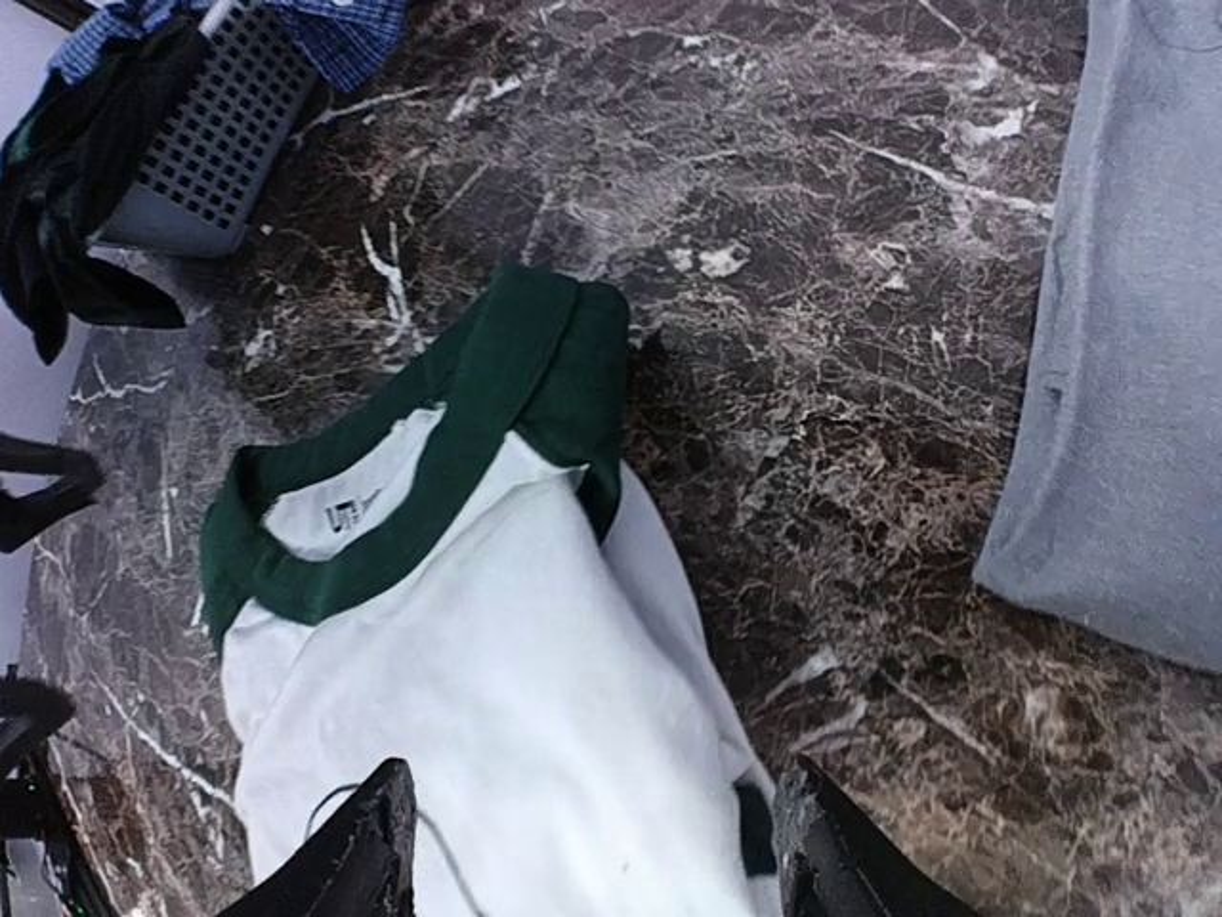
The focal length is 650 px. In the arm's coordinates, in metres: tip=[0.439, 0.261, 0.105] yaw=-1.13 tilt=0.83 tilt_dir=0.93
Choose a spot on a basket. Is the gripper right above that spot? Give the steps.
Basket: at (212, 134)
Going straight down, the gripper lands at: (678, 753)
Gap right in the picture ≈ -0.269 m
Gap up in the picture ≈ 0.295 m
Picture right, in the arm's axes = (cos(yaw), sin(yaw)) = (cos(-1.13), sin(-1.13)) = (0.427, -0.904)
Picture up, in the arm's axes = (-sin(yaw), cos(yaw)) = (0.904, 0.427)
Move = gap right × picture right + gap up × picture up = -0.269 × (0.427, -0.904) + 0.295 × (0.904, 0.427) = (0.152, 0.369) m
Goal = tip + move = (0.439, 0.261) + (0.152, 0.369) = (0.591, 0.630) m
Length of the move = √(0.152² + 0.369²) = 0.399 m
Lined up (within 0.02 m)? 0.399 ≥ 0.02, so no
